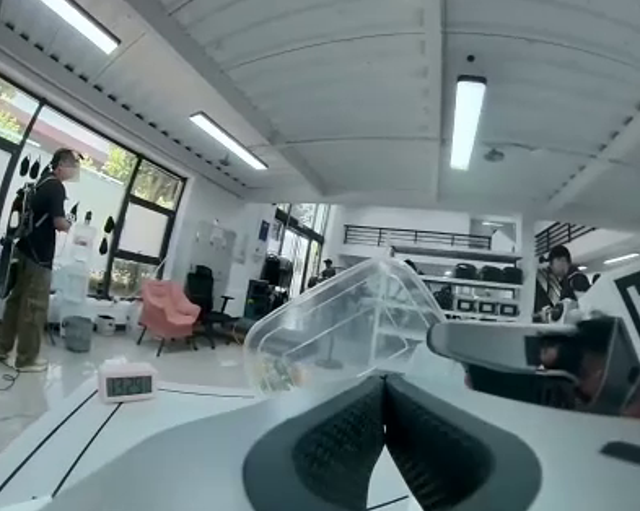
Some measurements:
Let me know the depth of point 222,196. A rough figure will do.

Roughly 16 ft.

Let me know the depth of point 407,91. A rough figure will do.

Roughly 6 ft.

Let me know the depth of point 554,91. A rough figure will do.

Roughly 4 ft.

